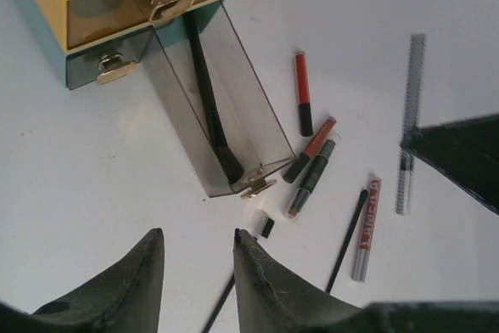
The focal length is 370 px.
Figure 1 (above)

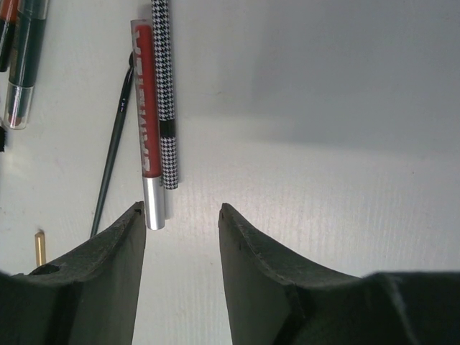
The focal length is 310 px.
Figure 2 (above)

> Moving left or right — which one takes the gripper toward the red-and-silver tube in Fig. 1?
Right
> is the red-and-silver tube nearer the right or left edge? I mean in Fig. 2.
Left
